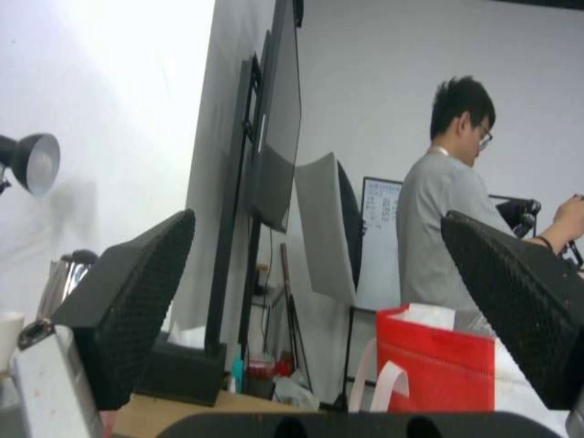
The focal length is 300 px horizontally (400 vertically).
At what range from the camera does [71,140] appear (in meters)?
0.920

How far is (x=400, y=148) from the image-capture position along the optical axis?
3.022m

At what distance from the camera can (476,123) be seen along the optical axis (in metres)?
1.128

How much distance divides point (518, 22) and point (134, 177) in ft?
12.418

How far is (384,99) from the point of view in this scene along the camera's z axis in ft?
10.166

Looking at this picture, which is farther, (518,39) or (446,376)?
(518,39)

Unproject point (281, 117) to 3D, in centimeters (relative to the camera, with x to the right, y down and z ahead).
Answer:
(-4.1, -27.1, 106.7)

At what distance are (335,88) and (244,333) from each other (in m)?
2.332

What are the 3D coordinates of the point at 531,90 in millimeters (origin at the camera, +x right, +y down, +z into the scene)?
(2409, -961, 2947)

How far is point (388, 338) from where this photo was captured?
14.18 inches

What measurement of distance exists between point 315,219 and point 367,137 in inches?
56.72

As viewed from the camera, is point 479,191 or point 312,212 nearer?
point 479,191

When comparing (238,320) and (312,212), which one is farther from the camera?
(312,212)

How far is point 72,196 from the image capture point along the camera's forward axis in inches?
35.72

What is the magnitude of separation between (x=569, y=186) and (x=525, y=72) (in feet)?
3.108

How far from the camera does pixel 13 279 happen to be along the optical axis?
0.901m

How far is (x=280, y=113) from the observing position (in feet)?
3.377

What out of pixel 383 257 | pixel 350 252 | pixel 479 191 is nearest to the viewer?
pixel 479 191

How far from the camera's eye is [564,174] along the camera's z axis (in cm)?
285.8

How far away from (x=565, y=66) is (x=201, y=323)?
3.849 metres

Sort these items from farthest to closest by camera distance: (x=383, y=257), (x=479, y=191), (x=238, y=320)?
(x=383, y=257)
(x=238, y=320)
(x=479, y=191)

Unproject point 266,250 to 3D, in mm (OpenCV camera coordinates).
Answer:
(-267, 248, 2971)

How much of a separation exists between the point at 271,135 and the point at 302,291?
98.24 inches
